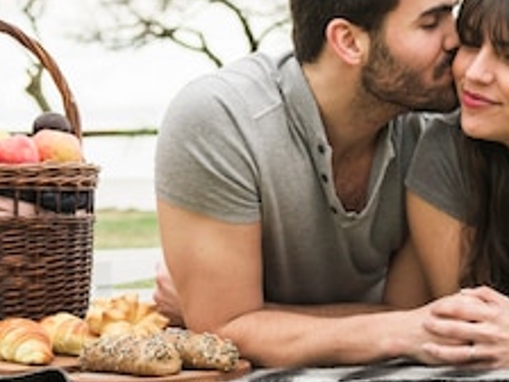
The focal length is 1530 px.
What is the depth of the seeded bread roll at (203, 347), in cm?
413.7
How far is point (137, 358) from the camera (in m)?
4.11
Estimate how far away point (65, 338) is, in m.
4.68
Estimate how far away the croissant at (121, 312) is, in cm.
474.2
